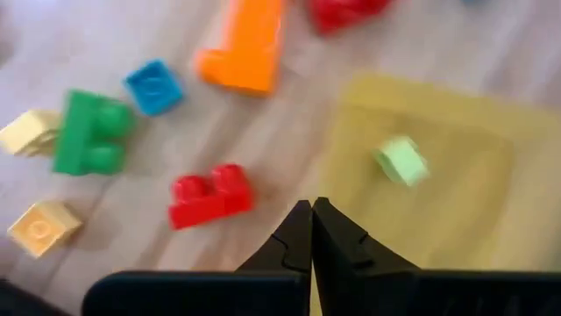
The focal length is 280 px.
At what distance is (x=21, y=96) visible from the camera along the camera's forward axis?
0.235 meters

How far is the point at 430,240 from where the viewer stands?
0.827 ft

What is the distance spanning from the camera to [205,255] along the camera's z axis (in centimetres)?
24.8

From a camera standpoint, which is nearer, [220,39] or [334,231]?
[334,231]

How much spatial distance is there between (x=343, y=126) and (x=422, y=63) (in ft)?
0.289

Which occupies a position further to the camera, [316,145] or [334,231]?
[316,145]

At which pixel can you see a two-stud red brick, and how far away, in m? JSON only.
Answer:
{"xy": [210, 195], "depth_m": 0.228}

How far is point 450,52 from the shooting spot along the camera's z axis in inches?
9.61

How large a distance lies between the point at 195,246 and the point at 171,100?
12.5 cm

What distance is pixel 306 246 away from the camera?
70mm

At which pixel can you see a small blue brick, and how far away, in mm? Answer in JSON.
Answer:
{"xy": [154, 85], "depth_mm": 218}

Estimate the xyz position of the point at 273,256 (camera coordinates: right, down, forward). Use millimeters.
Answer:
(-2, 22, 64)

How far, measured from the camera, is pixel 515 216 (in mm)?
253

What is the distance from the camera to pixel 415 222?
25.1 cm

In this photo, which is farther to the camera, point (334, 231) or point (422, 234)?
point (422, 234)

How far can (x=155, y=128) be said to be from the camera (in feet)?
0.789

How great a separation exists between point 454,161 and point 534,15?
0.144 meters

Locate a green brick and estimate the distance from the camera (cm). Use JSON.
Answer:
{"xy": [92, 132], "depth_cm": 21.4}

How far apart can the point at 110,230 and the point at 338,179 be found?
0.668 ft

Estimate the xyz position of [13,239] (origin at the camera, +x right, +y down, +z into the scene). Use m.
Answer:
(-0.232, 0.067, 0.242)
